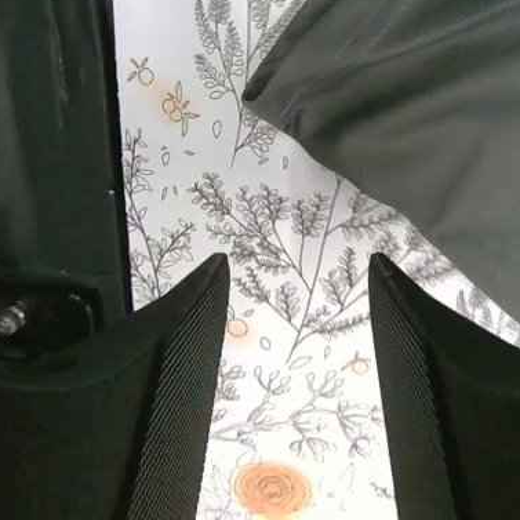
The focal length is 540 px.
right of the claw: the grey cloth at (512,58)? yes
Moving forward 100 millimetres along where it's aimed, does the hand stay short of the grey cloth? no
